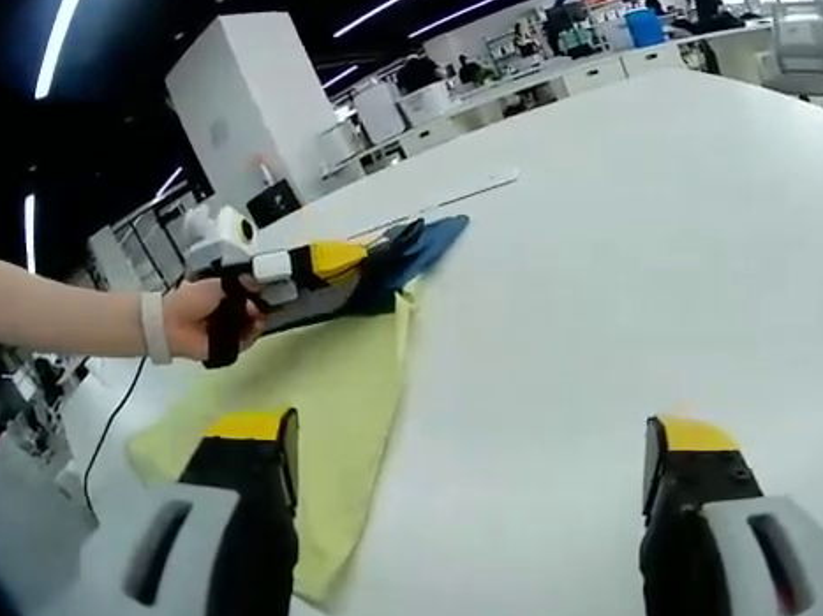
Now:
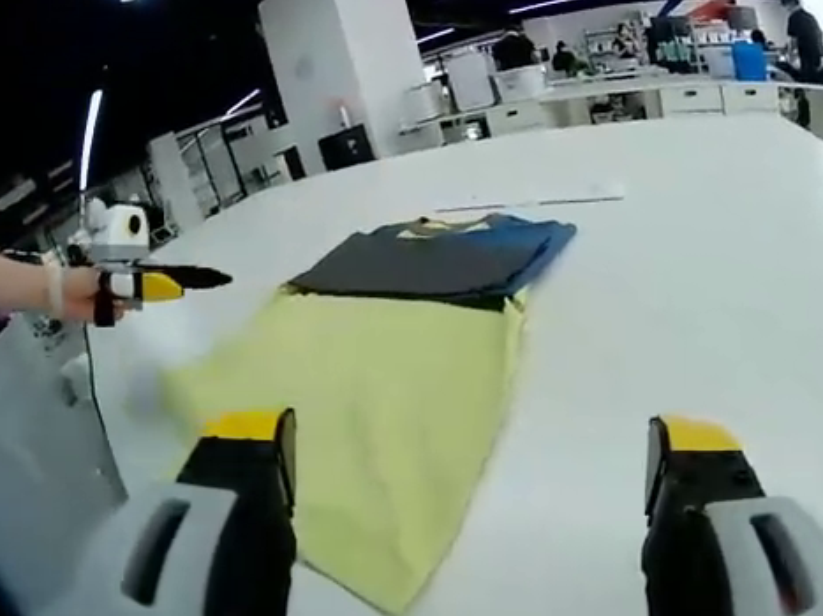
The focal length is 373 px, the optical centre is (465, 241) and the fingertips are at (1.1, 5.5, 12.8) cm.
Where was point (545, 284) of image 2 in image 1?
[437, 275]
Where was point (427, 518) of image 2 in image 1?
[337, 507]
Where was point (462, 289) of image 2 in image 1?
[361, 297]
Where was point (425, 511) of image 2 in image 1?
[335, 501]
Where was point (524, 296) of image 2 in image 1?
[414, 287]
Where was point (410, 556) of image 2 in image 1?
[325, 544]
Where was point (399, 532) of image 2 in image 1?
[315, 525]
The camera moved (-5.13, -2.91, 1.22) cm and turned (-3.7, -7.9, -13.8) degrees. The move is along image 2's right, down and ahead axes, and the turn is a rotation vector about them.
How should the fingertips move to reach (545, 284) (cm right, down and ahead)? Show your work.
Same point in image 1: (437, 275)
Lens distortion: small
With the camera's turn undone = (437, 275) rotated by (3.7, 7.9, 13.8) degrees = (484, 250)
Parallax in x = 484 − 545 = -61 px
Pixels from centre = 484 − 465 = 19 px
Depth = (focal length × move right − pixels from centre × move ahead) ÷ parallax = (373 × (-5.13) − 19 × 1.22) ÷ (-61) = (-1913.49 − 23.18) ÷ (-61) = -1936.67 ÷ (-61) = 31.7 cm
Right of the camera = (x − centre x) × depth ÷ focal length = (545 − 465) × 31.7 ÷ 373 = 6.8 cm
Down from the camera = (y − centre y) × depth ÷ focal length = (284 − 241) × 31.7 ÷ 373 = 3.7 cm
Offset = (right, down, depth) − fingertips = (6.8, 3.7, 31.7) − (1.1, 5.5, 12.8) = (5.7, -1.8, 18.9) cm
Is that point where the fingertips would close? no
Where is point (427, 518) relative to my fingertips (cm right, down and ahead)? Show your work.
Same point in image 1: (337, 507)
Lens distortion: too large to triangulate
Estimated depth ≈ 14.1 cm
Right of the camera ≈ -1.8 cm
Down from the camera ≈ 13.2 cm
Offset = (right, down, depth) − fingertips = (-1.8, 13.2, 14.1) − (1.1, 5.5, 12.8) = (-2.9, 7.7, 1.3) cm
Is that point where the fingertips would close? no
